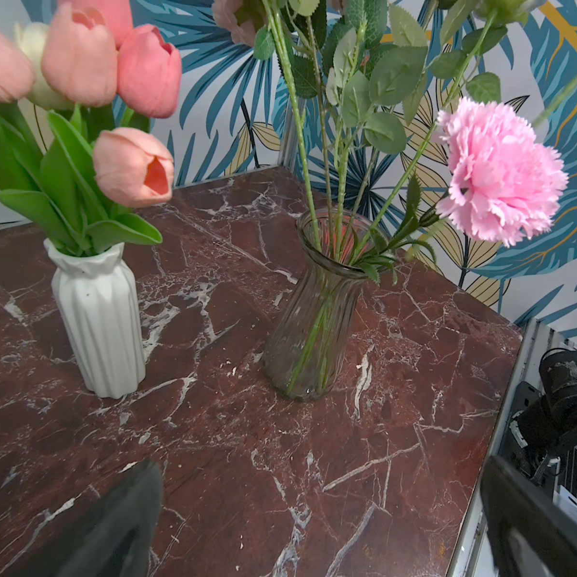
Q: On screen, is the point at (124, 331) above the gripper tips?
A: yes
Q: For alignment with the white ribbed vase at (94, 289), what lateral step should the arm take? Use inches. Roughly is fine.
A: 7 left
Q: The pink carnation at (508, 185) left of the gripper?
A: no
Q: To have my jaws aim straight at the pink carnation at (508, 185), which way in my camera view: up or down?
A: up
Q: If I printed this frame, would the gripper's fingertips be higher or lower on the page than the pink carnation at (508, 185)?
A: lower
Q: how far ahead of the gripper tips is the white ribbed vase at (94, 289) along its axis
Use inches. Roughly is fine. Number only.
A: 7
